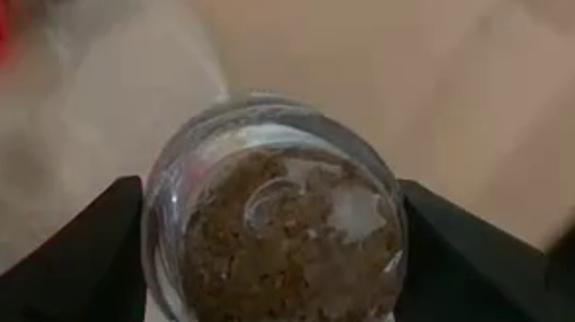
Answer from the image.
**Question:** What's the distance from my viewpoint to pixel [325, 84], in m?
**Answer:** I'd estimate 0.271 meters.

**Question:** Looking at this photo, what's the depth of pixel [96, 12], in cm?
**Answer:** Its depth is about 24.9 centimeters.

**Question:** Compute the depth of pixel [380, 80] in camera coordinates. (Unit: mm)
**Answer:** Roughly 272 millimeters.

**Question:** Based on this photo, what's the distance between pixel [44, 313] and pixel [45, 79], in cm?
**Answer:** I'd say 22.1 centimeters.

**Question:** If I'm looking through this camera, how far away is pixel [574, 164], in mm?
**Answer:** The depth is 296 millimeters.

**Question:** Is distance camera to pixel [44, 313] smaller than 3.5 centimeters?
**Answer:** Nope

